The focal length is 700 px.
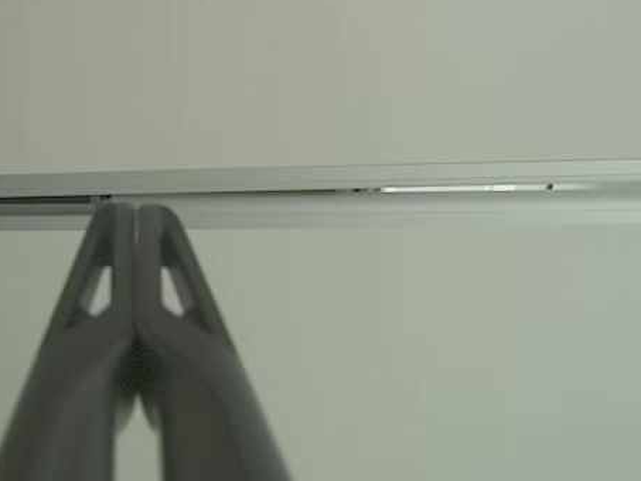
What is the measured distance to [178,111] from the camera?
2.247ft

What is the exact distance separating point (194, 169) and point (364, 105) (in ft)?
0.612

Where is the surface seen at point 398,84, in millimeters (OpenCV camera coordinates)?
(78, -160, 731)

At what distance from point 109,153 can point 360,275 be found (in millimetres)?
302

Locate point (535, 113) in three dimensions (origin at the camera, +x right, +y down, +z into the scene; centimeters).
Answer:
(21.1, -13.0, 75.3)

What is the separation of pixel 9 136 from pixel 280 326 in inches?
14.37

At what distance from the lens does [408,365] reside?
0.852 metres

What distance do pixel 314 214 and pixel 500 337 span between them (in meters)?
0.258

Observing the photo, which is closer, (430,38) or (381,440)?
(430,38)

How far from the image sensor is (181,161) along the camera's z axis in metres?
0.716

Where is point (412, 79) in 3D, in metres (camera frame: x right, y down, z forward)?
(0.092, -0.164, 0.731)

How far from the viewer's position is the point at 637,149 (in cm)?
77.1

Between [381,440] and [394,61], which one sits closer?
[394,61]

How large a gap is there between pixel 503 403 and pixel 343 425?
185 millimetres

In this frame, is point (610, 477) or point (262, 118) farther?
point (610, 477)

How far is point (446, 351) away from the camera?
85.0 cm

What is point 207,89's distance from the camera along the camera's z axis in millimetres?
681

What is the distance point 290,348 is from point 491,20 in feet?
1.334

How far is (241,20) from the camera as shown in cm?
65.2

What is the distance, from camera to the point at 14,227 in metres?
0.702

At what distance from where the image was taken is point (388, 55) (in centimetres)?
71.1
